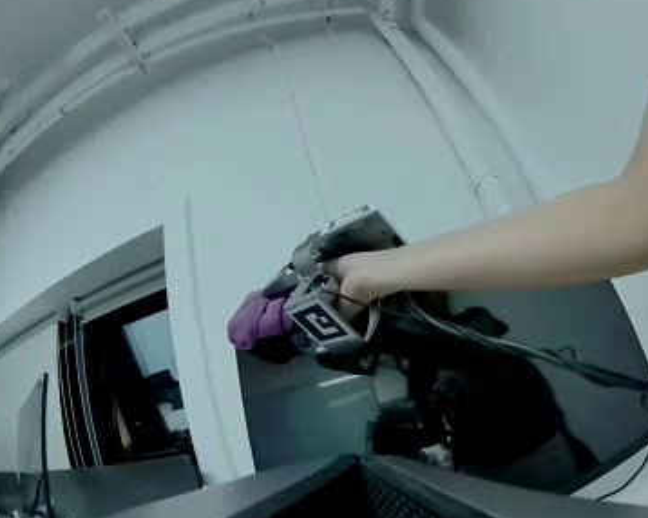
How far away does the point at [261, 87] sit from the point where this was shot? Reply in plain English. The point at [261, 87] has a depth from the camera of 1.267 meters.
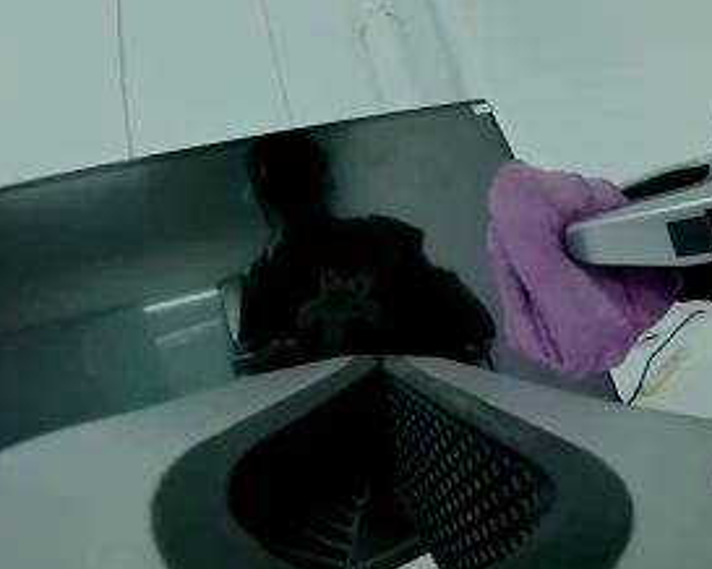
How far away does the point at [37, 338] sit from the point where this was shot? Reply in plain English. The point at [37, 338] has a depth from the camera of 0.266 meters.
